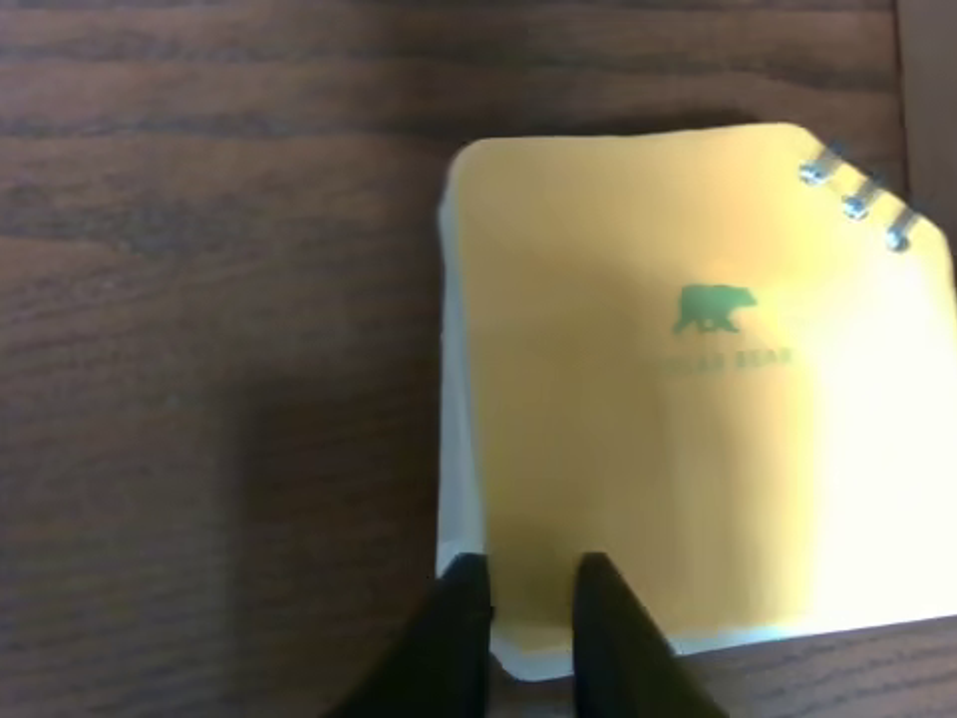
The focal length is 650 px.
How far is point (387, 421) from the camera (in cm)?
11.1
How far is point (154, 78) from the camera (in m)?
0.12
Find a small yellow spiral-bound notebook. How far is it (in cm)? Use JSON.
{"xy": [710, 425], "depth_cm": 10.1}
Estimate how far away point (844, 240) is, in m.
0.11
